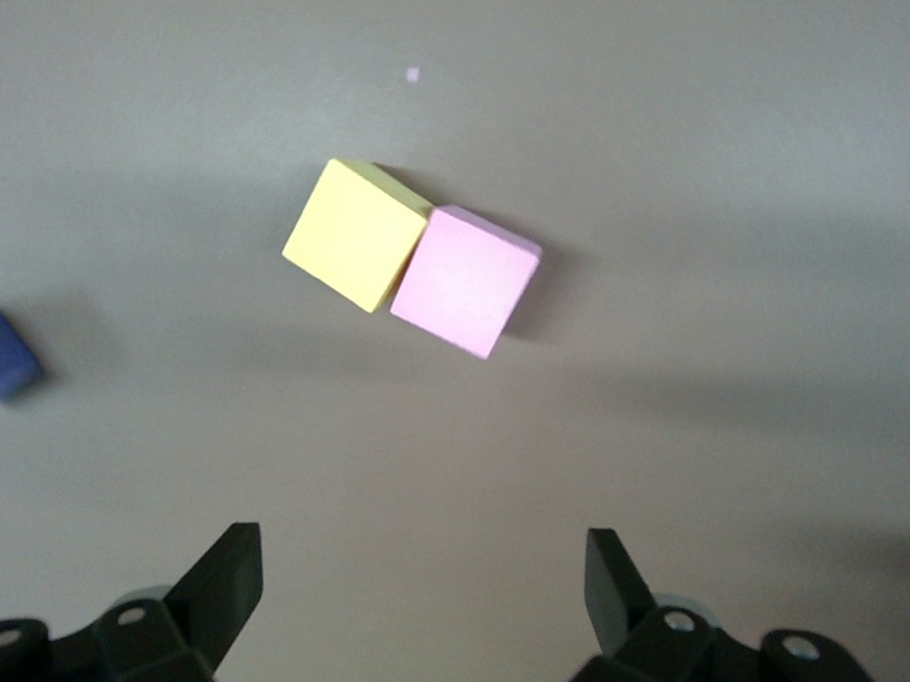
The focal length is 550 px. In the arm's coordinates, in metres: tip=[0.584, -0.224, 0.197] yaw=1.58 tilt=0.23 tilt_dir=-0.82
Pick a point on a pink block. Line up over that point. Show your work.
Pink block: at (469, 273)
Where the gripper would land: (496, 366)
Gap right in the picture ≈ -0.007 m
Gap up in the picture ≈ 0.067 m
Picture right, in the arm's axes = (cos(yaw), sin(yaw)) = (cos(1.58), sin(1.58)) = (-0.009, 1.000)
Picture up, in the arm's axes = (-sin(yaw), cos(yaw)) = (-1.000, -0.009)
Move = gap right * picture right + gap up * picture up = -0.007 * (-0.009, 1.000) + 0.067 * (-1.000, -0.009) = (-0.067, -0.008) m
Goal = tip + move = (0.584, -0.224) + (-0.067, -0.008) = (0.517, -0.232) m
Distance to move = sqrt((-0.067)^2 + (-0.008)^2) = 0.067 m
Lined up before the move (within 0.02 m)? 0.067 >= 0.02, so no
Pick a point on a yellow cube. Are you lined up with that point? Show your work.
Yellow cube: at (361, 223)
Where the gripper would land: (496, 366)
Gap right in the picture ≈ -0.063 m
Gap up in the picture ≈ 0.094 m
Picture right, in the arm's axes = (cos(yaw), sin(yaw)) = (cos(1.58), sin(1.58)) = (-0.009, 1.000)
Picture up, in the arm's axes = (-sin(yaw), cos(yaw)) = (-1.000, -0.009)
Move = gap right * picture right + gap up * picture up = -0.063 * (-0.009, 1.000) + 0.094 * (-1.000, -0.009) = (-0.093, -0.064) m
Goal = tip + move = (0.584, -0.224) + (-0.093, -0.064) = (0.491, -0.288) m
Distance to move = sqrt((-0.093)^2 + (-0.064)^2) = 0.113 m
Lined up (within 0.02 m)? 0.113 >= 0.02, so no
